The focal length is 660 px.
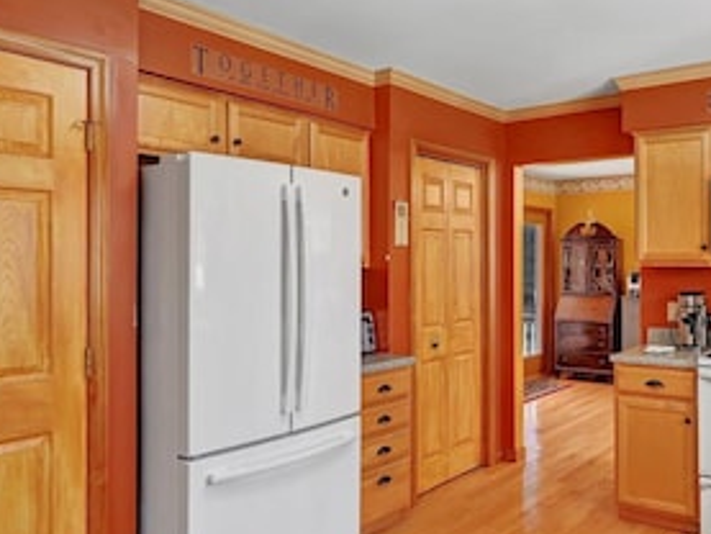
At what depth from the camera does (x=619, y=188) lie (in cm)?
709

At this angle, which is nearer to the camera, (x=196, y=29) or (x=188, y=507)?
(x=188, y=507)

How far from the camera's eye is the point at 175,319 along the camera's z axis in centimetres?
256

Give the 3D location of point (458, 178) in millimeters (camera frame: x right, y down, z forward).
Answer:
(702, -575, 4212)

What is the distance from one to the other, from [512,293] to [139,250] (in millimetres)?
2544

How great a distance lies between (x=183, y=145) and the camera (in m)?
3.02

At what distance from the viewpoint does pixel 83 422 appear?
8.30 feet

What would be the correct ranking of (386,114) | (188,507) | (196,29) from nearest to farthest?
(188,507), (196,29), (386,114)

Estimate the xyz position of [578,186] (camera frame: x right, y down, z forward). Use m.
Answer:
(2.67, -0.96, 7.39)

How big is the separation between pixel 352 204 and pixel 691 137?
189 centimetres

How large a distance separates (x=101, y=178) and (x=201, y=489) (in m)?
1.14

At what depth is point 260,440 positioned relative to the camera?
268 centimetres

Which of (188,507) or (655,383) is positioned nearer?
(188,507)

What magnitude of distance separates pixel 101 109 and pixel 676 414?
2.83m

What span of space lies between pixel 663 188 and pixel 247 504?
2592mm

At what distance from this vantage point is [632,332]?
6681 mm

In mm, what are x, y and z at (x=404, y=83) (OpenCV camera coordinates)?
(316, -1044, 3752)

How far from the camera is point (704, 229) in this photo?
324cm

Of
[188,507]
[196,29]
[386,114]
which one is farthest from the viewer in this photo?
[386,114]

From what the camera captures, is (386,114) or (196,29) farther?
(386,114)

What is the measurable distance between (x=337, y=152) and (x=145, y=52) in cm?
107

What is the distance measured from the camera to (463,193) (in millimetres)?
4242

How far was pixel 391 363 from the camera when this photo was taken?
11.3ft
